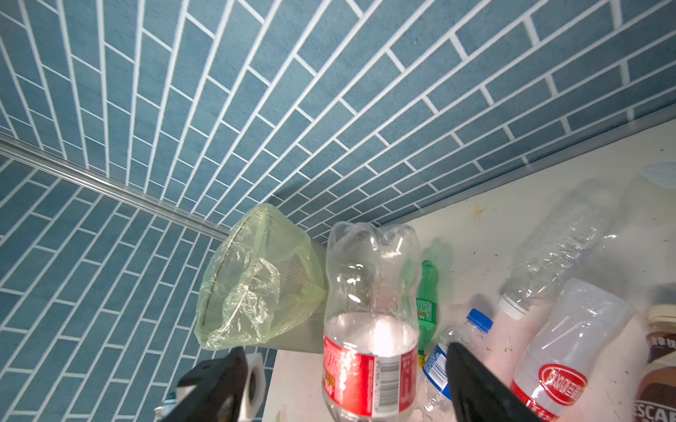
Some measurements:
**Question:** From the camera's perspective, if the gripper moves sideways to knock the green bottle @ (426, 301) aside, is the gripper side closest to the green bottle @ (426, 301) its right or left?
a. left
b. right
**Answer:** b

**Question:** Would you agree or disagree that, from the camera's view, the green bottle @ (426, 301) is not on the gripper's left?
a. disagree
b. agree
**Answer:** b

